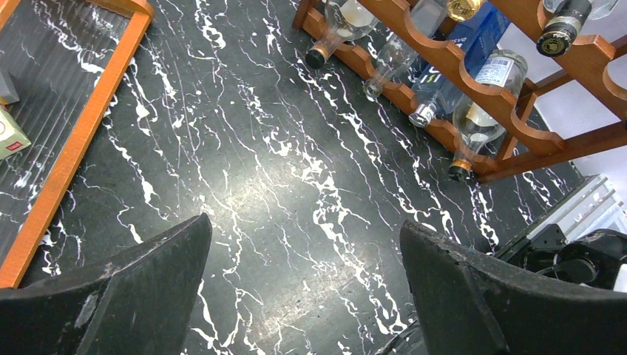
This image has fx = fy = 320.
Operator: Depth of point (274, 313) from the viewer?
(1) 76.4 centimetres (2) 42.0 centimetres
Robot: 2
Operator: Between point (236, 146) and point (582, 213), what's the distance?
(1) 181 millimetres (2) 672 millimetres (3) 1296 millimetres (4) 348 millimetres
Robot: 2
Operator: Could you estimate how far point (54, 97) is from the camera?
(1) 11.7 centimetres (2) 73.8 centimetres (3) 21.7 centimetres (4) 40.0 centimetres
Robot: 4
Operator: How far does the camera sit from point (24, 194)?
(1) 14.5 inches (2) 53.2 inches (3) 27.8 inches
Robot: 1
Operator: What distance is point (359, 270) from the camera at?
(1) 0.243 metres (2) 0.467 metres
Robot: 2
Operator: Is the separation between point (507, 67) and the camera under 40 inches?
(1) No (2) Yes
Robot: 2
